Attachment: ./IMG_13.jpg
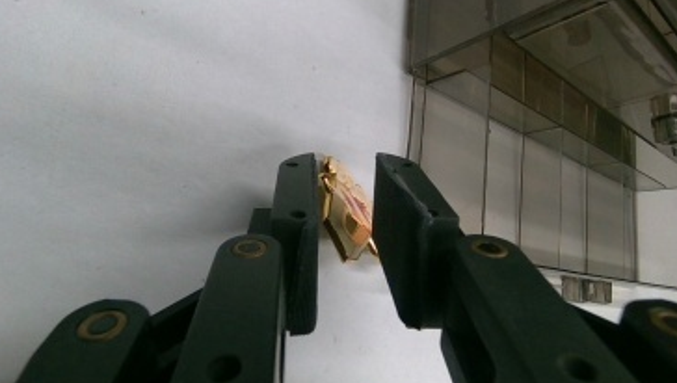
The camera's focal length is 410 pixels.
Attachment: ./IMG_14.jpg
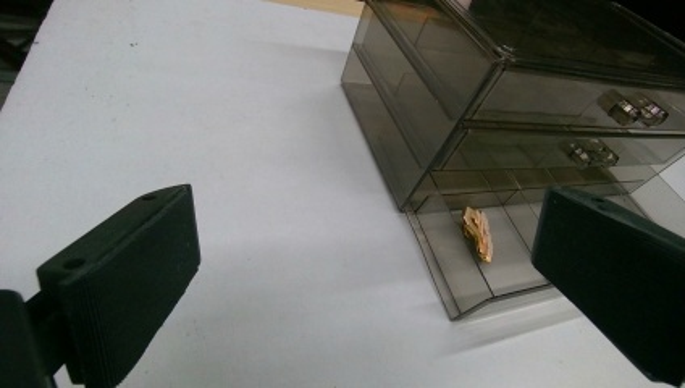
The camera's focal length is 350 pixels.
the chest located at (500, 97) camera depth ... 16.0 cm
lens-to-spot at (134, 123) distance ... 20.3 cm
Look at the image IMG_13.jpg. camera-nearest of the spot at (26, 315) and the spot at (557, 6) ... The spot at (26, 315)
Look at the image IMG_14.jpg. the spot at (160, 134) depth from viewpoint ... 20.3 cm
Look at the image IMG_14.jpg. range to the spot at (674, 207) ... 26.7 cm
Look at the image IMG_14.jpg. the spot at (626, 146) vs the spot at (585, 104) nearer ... The spot at (585, 104)
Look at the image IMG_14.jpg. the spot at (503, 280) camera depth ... 20.4 cm
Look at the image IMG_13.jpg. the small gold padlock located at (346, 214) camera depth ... 11.1 cm
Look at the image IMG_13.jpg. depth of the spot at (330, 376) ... 12.2 cm
